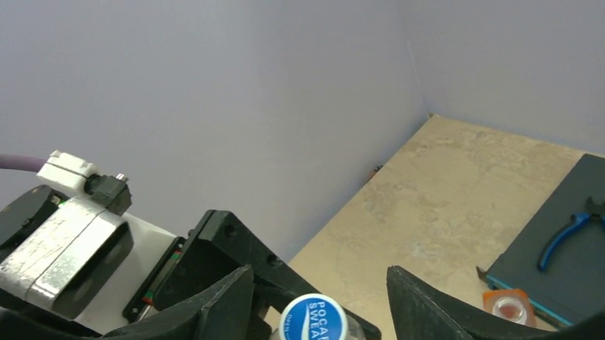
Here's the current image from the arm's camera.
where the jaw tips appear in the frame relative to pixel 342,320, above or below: Above.
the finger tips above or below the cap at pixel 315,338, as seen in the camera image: Above.
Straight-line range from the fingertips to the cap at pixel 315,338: 0.025 metres.
